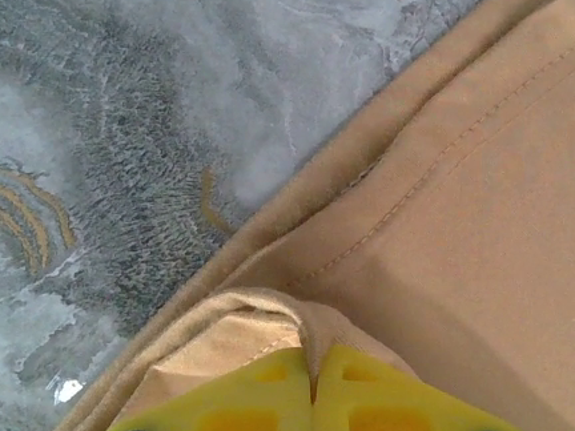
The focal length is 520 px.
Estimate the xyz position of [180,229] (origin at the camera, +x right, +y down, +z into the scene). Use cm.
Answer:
(-2.4, 0.3, 11.9)

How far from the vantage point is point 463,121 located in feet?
0.407

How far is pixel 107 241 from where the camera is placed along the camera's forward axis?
117 mm

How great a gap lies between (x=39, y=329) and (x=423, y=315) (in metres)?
0.094

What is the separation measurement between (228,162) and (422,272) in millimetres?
58

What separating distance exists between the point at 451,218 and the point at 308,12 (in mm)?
62

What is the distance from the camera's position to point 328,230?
0.405 ft

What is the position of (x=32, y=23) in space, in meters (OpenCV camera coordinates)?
(-0.050, -0.038, 0.101)

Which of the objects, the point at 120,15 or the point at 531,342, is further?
the point at 531,342

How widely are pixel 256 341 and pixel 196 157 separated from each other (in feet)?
0.136

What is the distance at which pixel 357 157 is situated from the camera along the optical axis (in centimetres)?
12.1

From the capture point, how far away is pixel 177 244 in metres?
0.120

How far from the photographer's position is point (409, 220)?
0.129 m

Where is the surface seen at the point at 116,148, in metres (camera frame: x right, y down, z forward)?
(-0.036, -0.014, 0.111)

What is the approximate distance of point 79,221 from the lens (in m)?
0.114

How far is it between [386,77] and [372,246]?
0.134 ft

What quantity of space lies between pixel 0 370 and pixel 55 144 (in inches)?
2.11

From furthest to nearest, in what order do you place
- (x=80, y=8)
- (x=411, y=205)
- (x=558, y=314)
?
1. (x=558, y=314)
2. (x=411, y=205)
3. (x=80, y=8)

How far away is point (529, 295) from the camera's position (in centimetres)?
14.5

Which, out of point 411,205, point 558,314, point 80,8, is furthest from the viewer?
point 558,314

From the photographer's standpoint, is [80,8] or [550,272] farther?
[550,272]

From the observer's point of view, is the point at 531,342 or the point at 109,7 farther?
the point at 531,342

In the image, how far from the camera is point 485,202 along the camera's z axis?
5.23 inches
